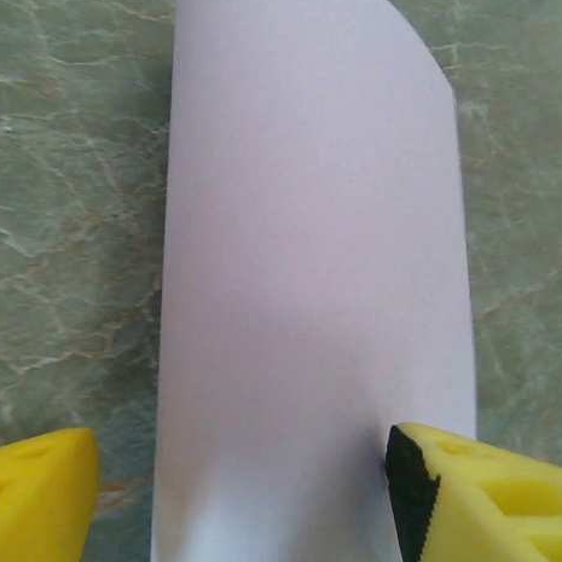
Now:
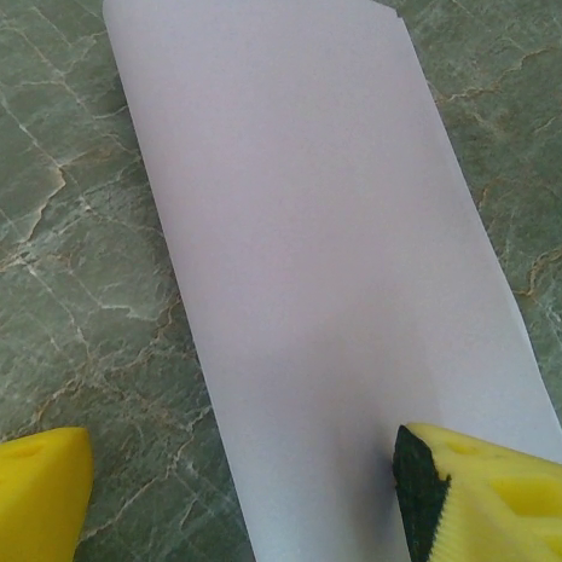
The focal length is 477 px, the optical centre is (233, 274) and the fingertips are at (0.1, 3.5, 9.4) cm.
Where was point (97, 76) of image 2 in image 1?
[66, 26]
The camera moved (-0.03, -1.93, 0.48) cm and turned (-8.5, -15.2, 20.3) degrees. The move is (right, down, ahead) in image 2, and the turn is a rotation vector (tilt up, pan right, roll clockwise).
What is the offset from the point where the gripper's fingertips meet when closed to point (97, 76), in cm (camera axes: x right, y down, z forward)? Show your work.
Match in image 1: (66, 26)
Lens distortion: small
Without the rotation = (66, 26) rotated by (8.5, 15.2, -20.3) degrees = (103, 8)
Shift in y = 8 - 76 = -68 px
Pixels from centre = 8 - 274 = -266 px
Depth = (focal length · move down - pixels from centre · move ahead) / shift = (477 · (-1.93) - (-266) · 0.48) / (-68) = (-920.61 - (-127.68)) / (-68) = -792.93 / (-68) = 11.7 cm
Right of the camera = (x - centre x) · depth / focal length = (97 - 233) · 11.7 / 477 = -3.3 cm
Down from the camera = (y - centre y) · depth / focal length = (76 - 274) · 11.7 / 477 = -4.9 cm
Offset = (right, down, depth) - fingertips = (-3.3, -4.9, 11.7) - (0.1, 3.5, 9.4) = (-3.4, -8.4, 2.3) cm
Would closing now pinch that exact spot? no
